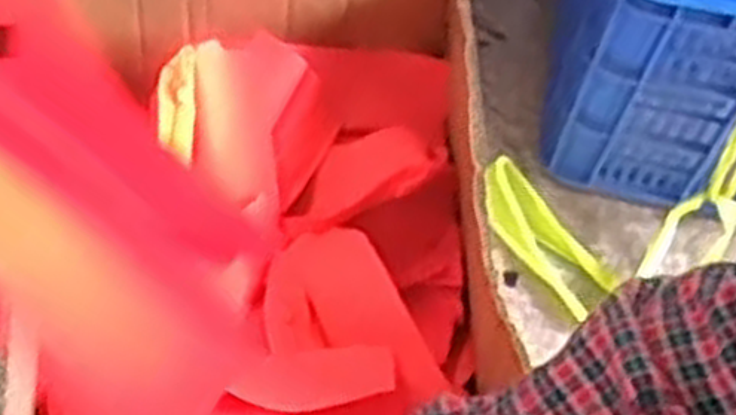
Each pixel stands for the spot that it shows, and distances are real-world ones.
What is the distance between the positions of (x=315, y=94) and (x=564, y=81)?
0.394 m

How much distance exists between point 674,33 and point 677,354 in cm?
72.2

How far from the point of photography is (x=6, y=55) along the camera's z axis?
0.384 metres

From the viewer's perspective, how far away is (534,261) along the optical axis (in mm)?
1236

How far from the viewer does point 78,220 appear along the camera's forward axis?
400mm

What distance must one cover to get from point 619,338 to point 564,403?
0.028 metres

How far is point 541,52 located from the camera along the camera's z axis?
54.97 inches

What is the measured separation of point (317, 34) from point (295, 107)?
0.232ft

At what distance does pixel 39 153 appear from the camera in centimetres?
39.3

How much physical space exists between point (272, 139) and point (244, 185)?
0.144ft

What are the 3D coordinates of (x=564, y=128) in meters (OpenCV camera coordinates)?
(0.197, -0.080, 1.254)

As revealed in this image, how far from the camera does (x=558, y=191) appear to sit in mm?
1273

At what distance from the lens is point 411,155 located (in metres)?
0.882

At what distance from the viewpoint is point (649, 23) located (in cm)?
106.7

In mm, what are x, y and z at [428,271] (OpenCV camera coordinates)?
(44, 48, 894)

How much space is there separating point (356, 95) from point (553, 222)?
0.386 m

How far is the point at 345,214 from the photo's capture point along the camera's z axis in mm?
874

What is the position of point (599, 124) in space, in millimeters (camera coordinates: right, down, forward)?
(224, -81, 1210)
